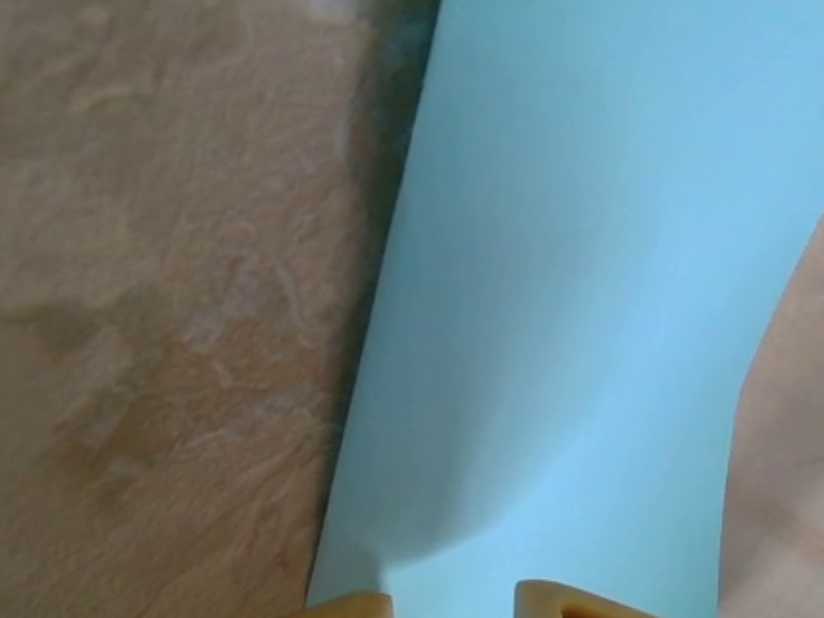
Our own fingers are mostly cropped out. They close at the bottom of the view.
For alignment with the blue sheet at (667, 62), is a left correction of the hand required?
no

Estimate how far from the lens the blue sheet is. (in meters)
0.082 metres

